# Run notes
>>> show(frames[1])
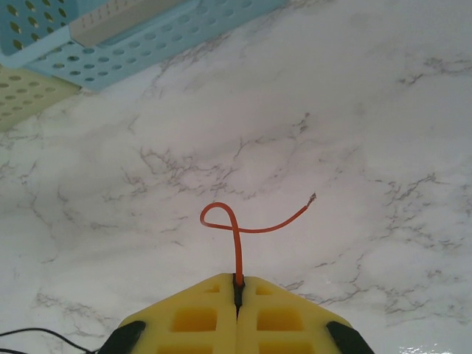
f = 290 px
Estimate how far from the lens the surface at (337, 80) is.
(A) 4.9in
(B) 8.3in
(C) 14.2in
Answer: (B) 8.3in
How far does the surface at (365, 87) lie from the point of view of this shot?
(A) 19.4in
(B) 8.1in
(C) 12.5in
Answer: (B) 8.1in
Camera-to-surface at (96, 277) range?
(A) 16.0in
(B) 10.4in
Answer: (B) 10.4in
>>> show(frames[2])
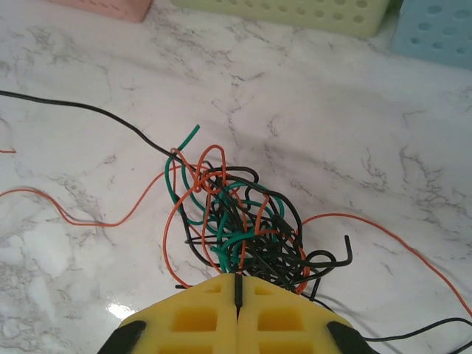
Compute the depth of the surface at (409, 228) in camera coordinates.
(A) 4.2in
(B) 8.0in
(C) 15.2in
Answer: (B) 8.0in
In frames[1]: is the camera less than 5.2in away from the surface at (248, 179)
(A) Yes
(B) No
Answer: (B) No
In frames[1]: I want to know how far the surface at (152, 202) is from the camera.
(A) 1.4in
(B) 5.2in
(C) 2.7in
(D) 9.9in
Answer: (D) 9.9in
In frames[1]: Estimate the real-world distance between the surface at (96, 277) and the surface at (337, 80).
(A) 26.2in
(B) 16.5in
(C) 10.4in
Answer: (C) 10.4in
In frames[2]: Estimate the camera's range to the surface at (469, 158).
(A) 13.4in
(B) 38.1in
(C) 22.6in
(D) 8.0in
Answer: (D) 8.0in
